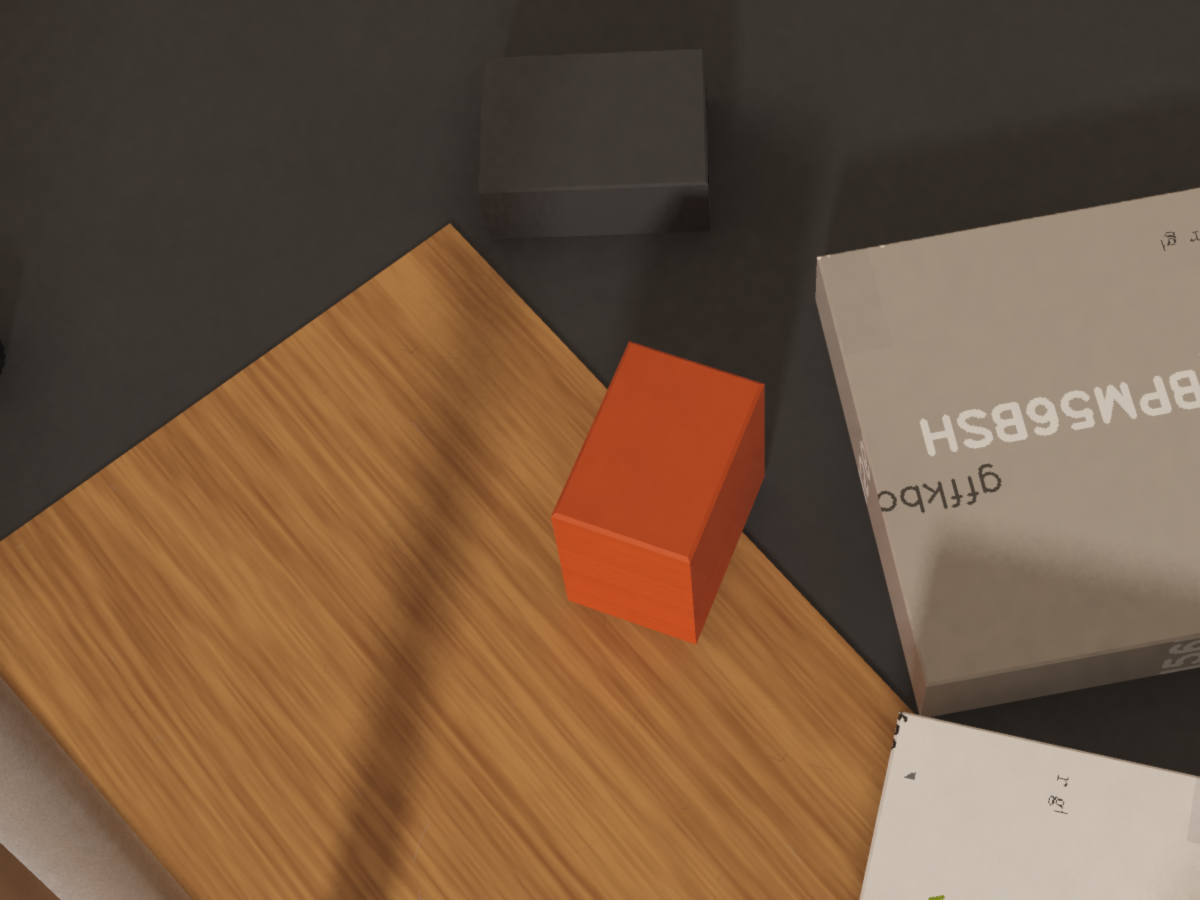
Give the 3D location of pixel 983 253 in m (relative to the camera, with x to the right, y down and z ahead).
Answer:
(0.114, -0.058, 0.655)

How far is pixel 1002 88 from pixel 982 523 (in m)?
0.170

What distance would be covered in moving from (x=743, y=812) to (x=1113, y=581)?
0.392 ft

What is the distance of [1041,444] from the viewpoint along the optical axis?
0.626 m

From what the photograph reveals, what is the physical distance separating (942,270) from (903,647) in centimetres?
11.3

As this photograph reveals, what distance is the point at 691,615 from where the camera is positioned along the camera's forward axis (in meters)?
0.613

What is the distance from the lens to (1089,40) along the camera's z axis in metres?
0.720

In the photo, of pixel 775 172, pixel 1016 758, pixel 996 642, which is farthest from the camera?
pixel 775 172

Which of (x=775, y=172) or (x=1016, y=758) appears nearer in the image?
(x=1016, y=758)

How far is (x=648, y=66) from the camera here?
0.693 m

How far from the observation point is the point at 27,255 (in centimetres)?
71.0

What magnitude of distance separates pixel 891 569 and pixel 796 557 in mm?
33

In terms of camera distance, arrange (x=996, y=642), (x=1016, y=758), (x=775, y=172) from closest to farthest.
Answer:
(x=1016, y=758), (x=996, y=642), (x=775, y=172)

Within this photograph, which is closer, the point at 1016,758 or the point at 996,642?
the point at 1016,758

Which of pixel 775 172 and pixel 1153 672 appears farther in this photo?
pixel 775 172

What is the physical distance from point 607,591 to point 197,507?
132 millimetres

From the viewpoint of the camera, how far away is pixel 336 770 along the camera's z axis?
0.623m

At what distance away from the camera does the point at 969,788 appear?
546mm

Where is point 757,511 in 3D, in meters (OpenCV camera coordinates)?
(0.046, 0.018, 0.652)

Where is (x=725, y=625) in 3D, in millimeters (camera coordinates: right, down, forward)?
(36, 50, 634)

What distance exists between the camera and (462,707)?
24.75 inches

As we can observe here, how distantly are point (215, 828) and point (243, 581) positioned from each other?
0.075 m

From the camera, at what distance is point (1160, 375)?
63.3 cm
